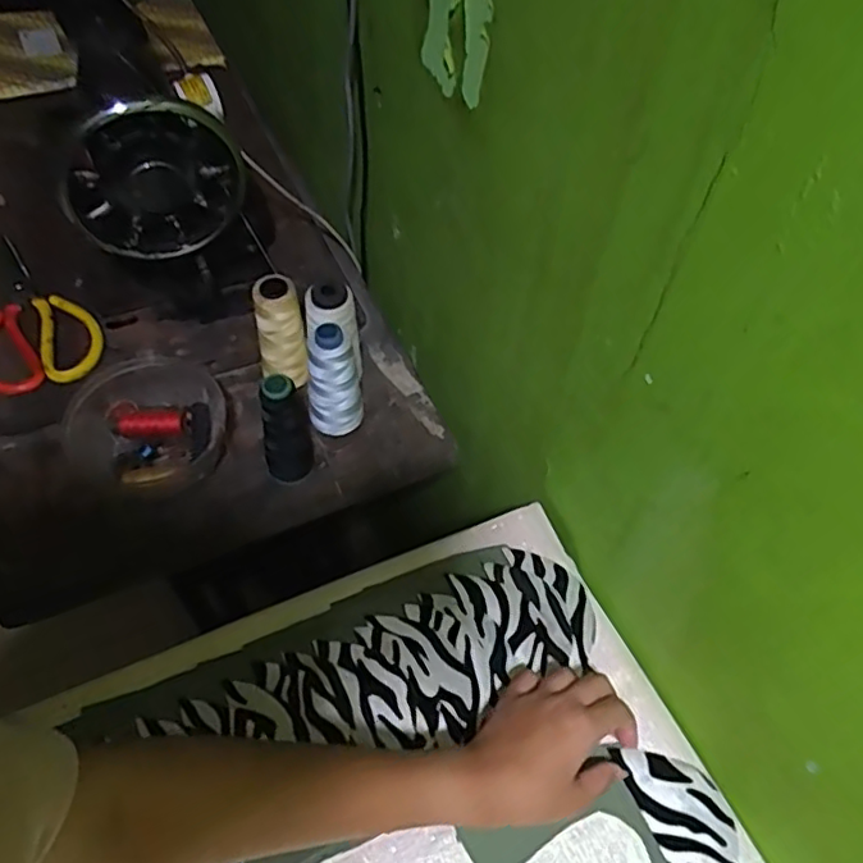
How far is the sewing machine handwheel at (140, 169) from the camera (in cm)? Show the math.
Endpoints: (59, 179), (245, 179)
Actual size ≈ 15.0 cm
Size in the image = 245 - 59 = 186 px
Focal length ≈ 710 px
Depth = focal length * actual size / size in the image = 710 * 15.0 / 186 = 57.3 cm
